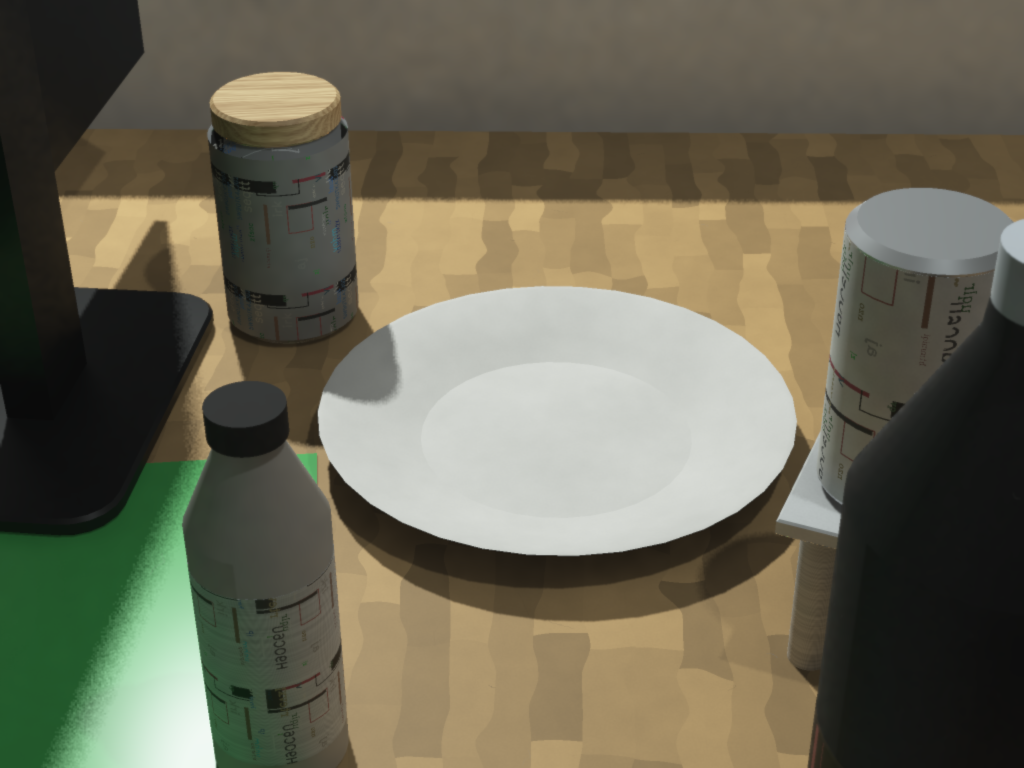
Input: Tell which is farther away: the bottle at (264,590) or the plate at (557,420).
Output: The plate
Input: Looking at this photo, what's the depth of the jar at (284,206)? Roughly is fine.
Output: 90cm
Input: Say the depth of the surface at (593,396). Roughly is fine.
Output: 90cm
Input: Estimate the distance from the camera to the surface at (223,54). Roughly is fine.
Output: 116cm
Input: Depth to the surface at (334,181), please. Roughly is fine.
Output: 91cm
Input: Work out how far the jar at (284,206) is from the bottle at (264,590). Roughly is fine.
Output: 34cm
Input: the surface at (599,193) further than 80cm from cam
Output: Yes
